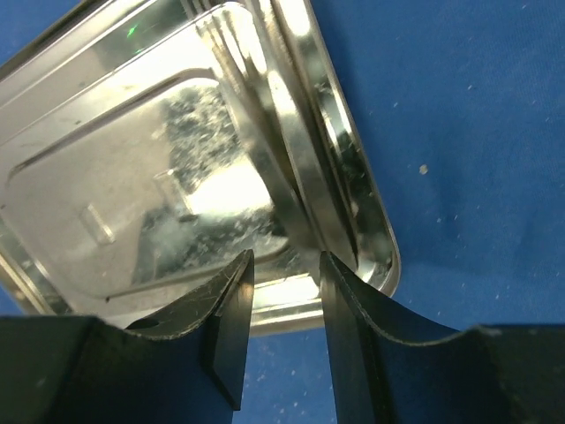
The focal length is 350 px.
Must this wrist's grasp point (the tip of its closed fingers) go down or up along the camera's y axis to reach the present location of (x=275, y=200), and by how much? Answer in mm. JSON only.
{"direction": "up", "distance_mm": 26}

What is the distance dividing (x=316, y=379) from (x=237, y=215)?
113 millimetres

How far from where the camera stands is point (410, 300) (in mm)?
162

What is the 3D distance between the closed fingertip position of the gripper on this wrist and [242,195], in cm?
3.5

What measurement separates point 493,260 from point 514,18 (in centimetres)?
8.9

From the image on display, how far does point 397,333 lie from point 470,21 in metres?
0.102

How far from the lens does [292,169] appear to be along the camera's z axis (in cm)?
14.3

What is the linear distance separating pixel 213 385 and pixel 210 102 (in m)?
0.108

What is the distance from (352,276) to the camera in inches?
4.35

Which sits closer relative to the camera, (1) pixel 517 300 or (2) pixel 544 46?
(2) pixel 544 46

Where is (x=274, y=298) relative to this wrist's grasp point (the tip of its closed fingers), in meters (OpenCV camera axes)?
(-0.006, 0.023, 0.028)

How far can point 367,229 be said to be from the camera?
0.147 m

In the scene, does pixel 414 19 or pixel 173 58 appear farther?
pixel 173 58

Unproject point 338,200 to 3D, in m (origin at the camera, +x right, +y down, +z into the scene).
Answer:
(0.020, -0.007, 0.144)

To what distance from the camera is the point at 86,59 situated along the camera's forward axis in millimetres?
146

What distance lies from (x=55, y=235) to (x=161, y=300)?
7.4 centimetres

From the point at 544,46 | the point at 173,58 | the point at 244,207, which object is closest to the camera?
the point at 544,46

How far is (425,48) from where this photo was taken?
4.55 inches

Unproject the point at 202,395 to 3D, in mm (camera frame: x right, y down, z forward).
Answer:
(-17, 34, 66)

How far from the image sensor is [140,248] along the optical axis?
0.621 feet

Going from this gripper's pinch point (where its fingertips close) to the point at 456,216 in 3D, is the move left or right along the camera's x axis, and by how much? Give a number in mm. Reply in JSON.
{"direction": "right", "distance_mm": 69}

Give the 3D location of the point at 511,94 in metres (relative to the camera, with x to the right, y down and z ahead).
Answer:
(0.074, -0.041, 0.115)

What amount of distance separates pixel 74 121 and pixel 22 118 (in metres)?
0.031

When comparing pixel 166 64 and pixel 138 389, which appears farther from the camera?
pixel 166 64

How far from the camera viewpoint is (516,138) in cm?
12.1

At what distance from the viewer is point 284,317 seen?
179mm

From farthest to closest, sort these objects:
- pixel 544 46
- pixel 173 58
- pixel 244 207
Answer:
pixel 244 207 → pixel 173 58 → pixel 544 46
